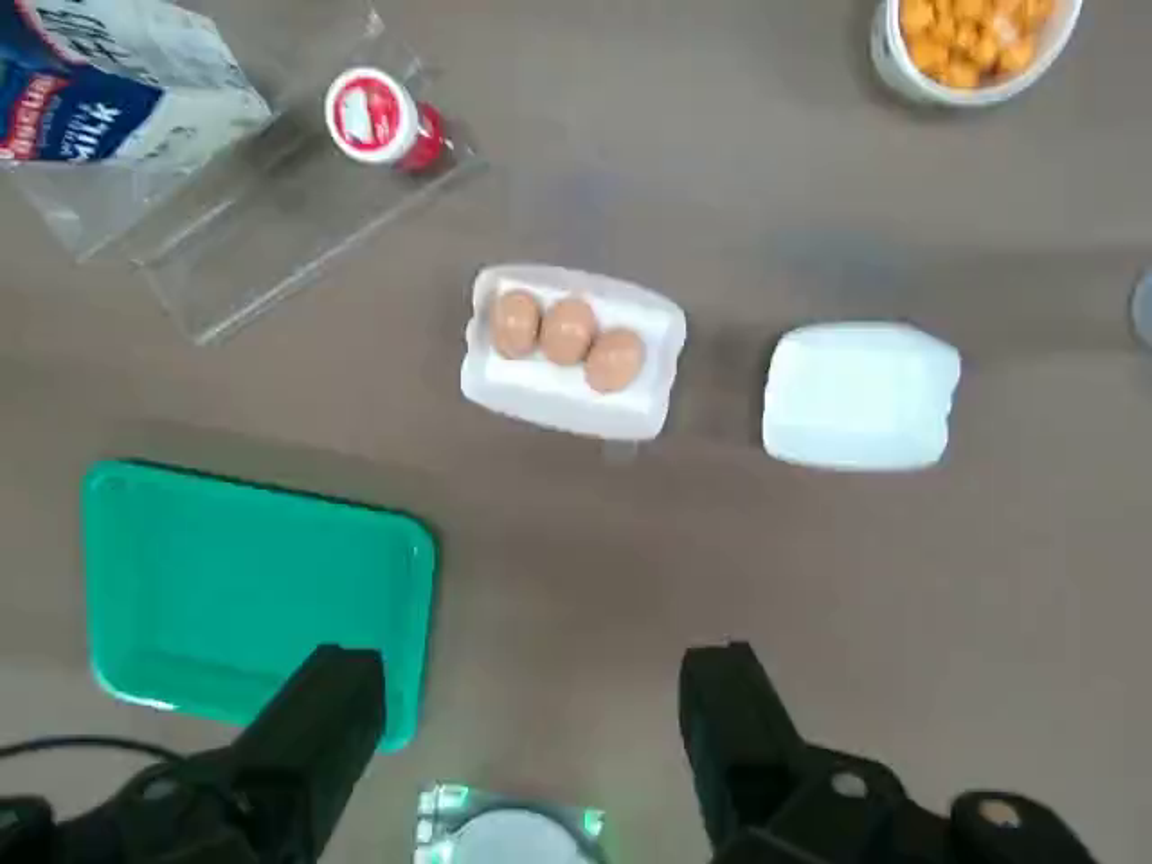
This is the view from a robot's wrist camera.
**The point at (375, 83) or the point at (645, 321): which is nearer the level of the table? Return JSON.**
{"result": "point at (645, 321)"}

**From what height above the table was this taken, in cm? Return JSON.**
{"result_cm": 58.9}

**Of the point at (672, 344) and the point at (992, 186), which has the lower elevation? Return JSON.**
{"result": "point at (992, 186)"}

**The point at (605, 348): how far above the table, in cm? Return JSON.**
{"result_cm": 3.5}

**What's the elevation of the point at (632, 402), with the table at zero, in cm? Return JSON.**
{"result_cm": 2.2}

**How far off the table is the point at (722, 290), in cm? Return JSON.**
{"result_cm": 0.0}

